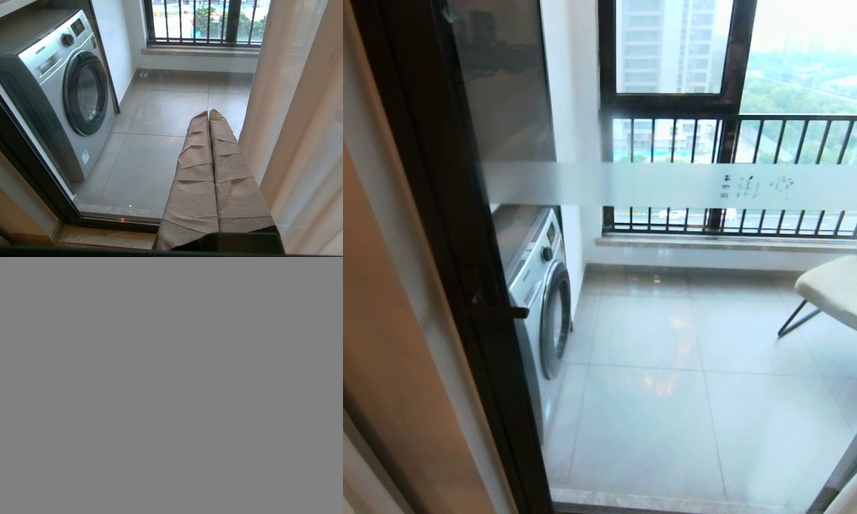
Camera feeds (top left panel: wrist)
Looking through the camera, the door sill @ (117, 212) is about 118.1 centimetres away.
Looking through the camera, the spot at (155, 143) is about 149.2 centimetres away.
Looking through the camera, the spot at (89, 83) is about 124.6 centimetres away.
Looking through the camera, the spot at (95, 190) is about 132.9 centimetres away.
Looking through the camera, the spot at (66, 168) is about 122.8 centimetres away.
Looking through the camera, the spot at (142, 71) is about 198.1 centimetres away.
